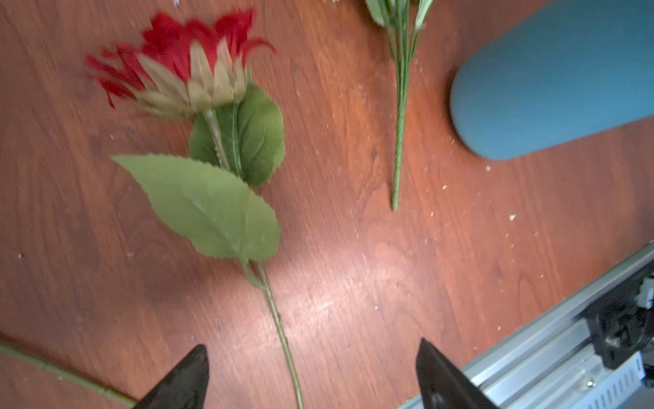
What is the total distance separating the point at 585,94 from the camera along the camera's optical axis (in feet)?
0.53

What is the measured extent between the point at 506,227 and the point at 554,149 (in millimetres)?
110

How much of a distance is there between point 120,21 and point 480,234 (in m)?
0.34

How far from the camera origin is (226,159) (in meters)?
0.16

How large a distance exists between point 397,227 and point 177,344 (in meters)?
0.19

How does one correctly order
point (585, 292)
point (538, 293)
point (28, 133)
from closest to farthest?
point (28, 133), point (538, 293), point (585, 292)

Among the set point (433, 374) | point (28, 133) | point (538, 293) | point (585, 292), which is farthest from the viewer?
point (585, 292)

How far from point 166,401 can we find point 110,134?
0.17m

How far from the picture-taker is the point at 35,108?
0.14 m

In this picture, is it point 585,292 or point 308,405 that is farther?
point 585,292

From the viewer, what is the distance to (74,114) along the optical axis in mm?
151

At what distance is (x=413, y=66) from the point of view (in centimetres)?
23.8

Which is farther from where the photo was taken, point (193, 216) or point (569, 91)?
point (569, 91)

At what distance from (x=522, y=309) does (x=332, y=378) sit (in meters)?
0.21

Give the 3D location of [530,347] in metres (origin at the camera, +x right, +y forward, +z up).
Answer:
(0.215, 0.265, -0.142)

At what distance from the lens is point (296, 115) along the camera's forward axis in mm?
199

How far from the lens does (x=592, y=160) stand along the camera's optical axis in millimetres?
311

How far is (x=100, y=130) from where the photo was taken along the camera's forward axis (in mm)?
155

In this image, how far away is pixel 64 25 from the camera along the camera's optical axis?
0.15 metres

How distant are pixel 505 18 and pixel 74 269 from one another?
435 millimetres

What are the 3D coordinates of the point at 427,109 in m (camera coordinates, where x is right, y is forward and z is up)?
(0.094, 0.240, 0.083)

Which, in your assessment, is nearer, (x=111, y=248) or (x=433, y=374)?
(x=433, y=374)

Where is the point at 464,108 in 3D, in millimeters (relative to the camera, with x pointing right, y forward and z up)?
(120, 225, 78)
